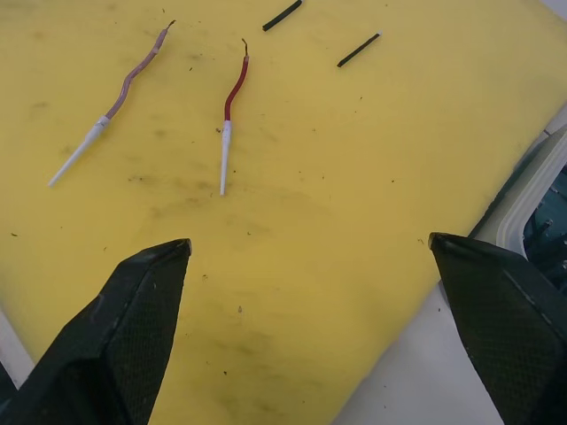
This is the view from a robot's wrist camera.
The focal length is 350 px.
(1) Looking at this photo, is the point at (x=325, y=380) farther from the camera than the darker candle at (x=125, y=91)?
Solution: no
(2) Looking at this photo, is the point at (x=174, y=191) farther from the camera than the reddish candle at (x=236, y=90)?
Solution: no
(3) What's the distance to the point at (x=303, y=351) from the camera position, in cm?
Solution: Approximately 15.4 centimetres.
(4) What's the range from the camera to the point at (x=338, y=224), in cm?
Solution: 18.5 centimetres from the camera.
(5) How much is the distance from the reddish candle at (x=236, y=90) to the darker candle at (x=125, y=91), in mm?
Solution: I'd say 62 millimetres.
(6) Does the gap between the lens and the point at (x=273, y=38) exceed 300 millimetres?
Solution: no
